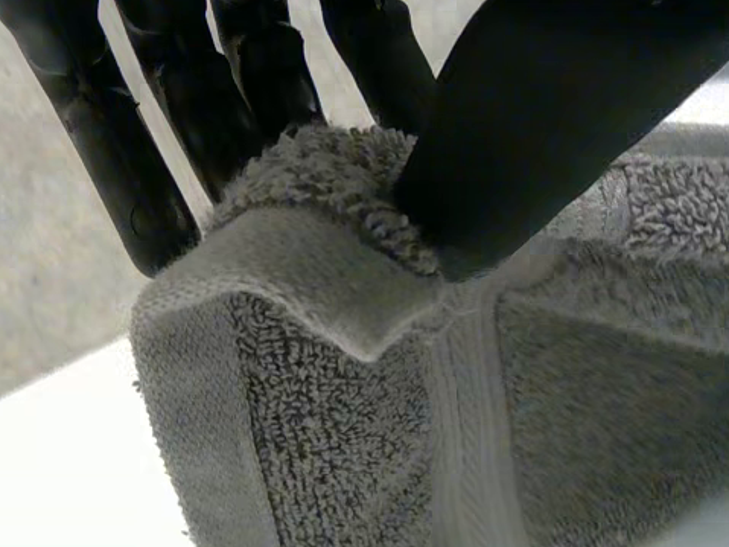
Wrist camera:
### Where along the depth axis is the point at (308, 60), counting from the camera?
71 centimeters.

### how far away is the point at (98, 255) from the camera in this shot
65 centimeters.

### Tell me: the point at (20, 177) or the point at (69, 486), which is nearer the camera?
The point at (69, 486).

